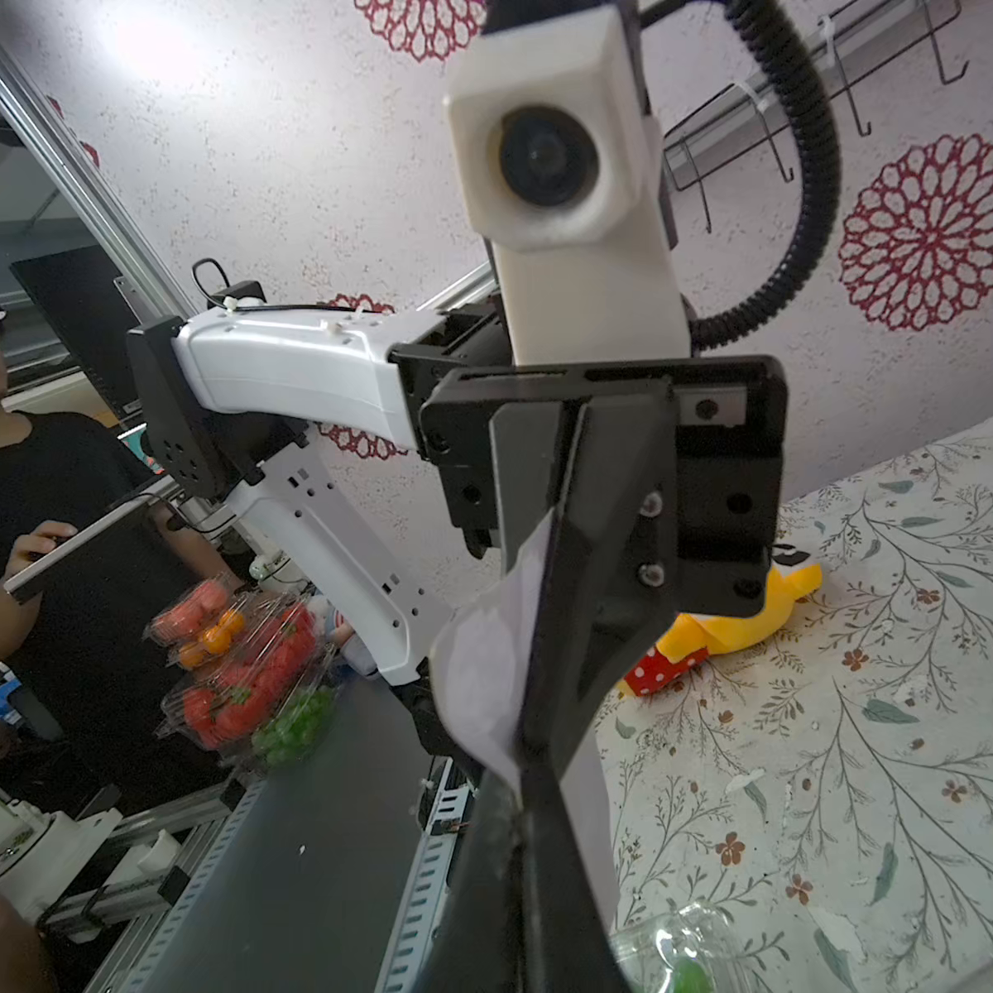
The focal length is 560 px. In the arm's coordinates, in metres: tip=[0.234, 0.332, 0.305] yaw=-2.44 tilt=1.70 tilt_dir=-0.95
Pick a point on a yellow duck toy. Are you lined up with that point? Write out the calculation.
Yellow duck toy: at (701, 635)
Where the gripper would land if lowered straight down: (524, 803)
Error right in the picture: about 0.044 m
Error up in the picture: about 0.340 m
Picture right, in the arm's axes = (cos(yaw), sin(yaw)) = (cos(-2.44), sin(-2.44)) = (-0.764, -0.645)
Picture up, in the arm's axes = (-sin(yaw), cos(yaw)) = (0.645, -0.764)
Move = error right * picture right + error up * picture up = 0.044 * (-0.764, -0.645) + 0.340 * (0.645, -0.764) = (0.186, -0.288) m
Target = tip + move = (0.234, 0.332) + (0.186, -0.288) = (0.420, 0.044) m
Distance to move = sqrt(0.186^2 + (-0.288)^2) = 0.343 m
Lined up (within 0.02 m)? 0.343 >= 0.02, so no
